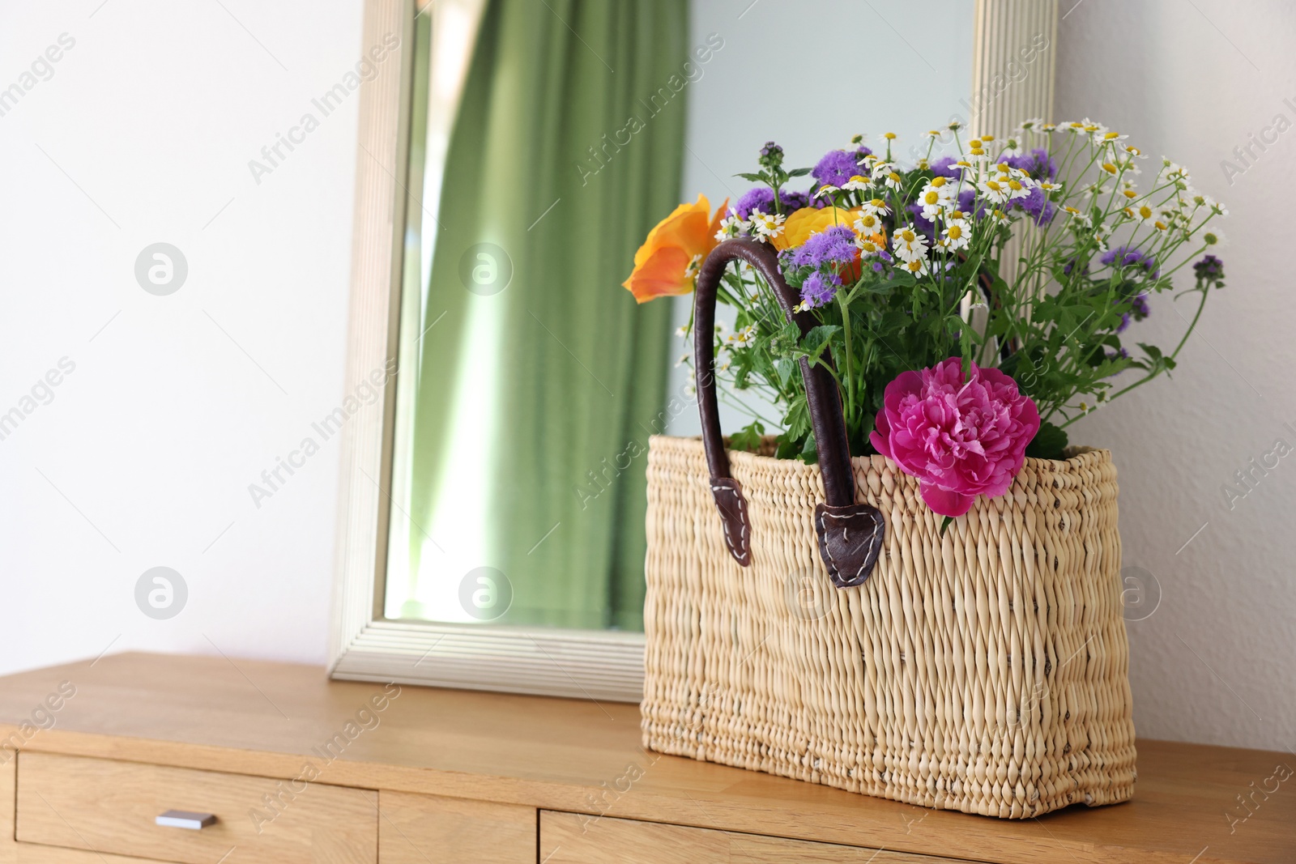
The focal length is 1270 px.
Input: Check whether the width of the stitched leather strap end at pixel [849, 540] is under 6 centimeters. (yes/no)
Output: Yes.
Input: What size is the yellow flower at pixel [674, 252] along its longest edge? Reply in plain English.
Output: I'd guess 9.4 centimeters.
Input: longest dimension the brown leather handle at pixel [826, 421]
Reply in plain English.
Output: I make the brown leather handle at pixel [826, 421] about 22.4 centimeters.
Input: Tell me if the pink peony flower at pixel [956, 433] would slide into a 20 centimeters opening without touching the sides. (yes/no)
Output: Yes.
